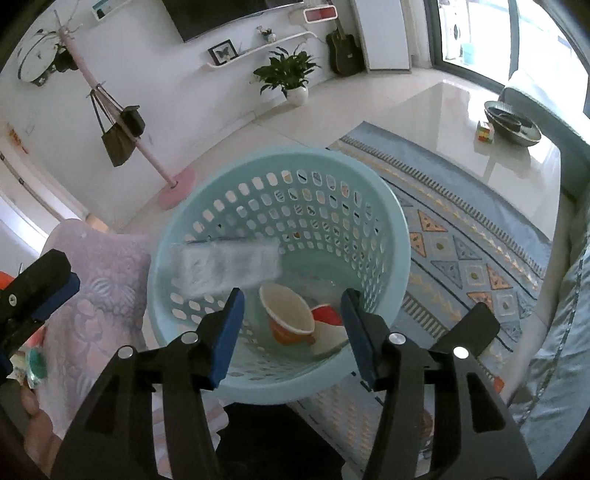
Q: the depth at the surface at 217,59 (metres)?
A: Its depth is about 1.200 m.
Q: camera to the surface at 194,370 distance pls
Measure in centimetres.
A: Around 6.2 cm.
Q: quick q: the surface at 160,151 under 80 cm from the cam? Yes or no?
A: no
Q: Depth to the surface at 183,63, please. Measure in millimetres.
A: Roughly 1094 mm from the viewpoint.
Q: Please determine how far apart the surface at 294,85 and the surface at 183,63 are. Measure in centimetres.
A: 87.1 cm
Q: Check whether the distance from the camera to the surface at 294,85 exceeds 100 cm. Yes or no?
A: yes
